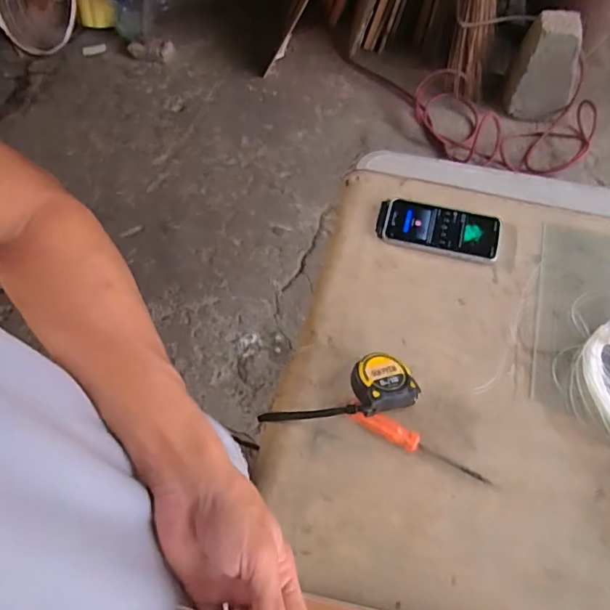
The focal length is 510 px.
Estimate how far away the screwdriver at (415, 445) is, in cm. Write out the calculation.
Edge pixels: (357, 413), (492, 484)
Real size across the line of sight: about 17.3 cm
Size in the image = sqrt((492 - 357)^2 + (484 - 413)^2) = 153 px
Distance = focal length * real size / size in the image = 510 * 17.3 / 153 = 57.7 cm
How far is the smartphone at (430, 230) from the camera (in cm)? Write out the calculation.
Edge pixels: (377, 218), (499, 241)
Real size across the line of sight: about 17.5 cm
Size in the image = sqrt((499 - 377)^2 + (241 - 218)^2) = 124 px
Distance = focal length * real size / size in the image = 510 * 17.5 / 124 = 72.0 cm
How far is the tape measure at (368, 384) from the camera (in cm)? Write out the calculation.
Edge pixels: (257, 418), (417, 382)
Real size across the line of sight: about 19.6 cm
Size in the image = sqrt((417 - 257)^2 + (418 - 382)^2) = 164 px
Distance = focal length * real size / size in the image = 510 * 19.6 / 164 = 61.0 cm
